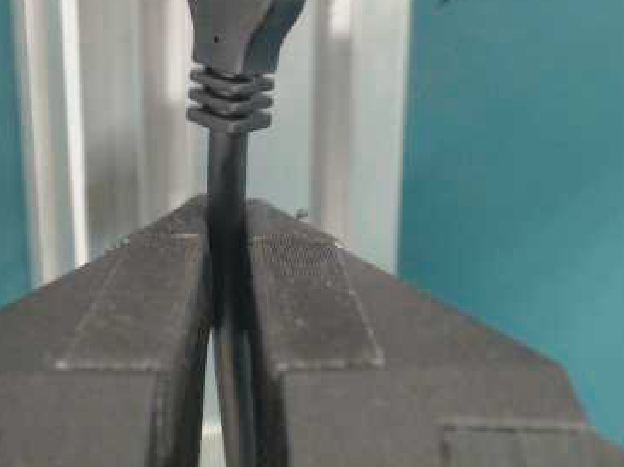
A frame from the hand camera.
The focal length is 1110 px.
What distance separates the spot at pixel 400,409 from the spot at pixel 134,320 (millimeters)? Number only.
30

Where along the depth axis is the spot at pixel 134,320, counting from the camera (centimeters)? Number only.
10.5

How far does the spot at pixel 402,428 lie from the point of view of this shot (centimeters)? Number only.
8.4

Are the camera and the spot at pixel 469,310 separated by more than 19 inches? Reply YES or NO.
NO

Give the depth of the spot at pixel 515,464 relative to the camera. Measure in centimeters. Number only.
8.1

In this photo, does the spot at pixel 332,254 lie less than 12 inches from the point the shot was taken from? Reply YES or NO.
YES

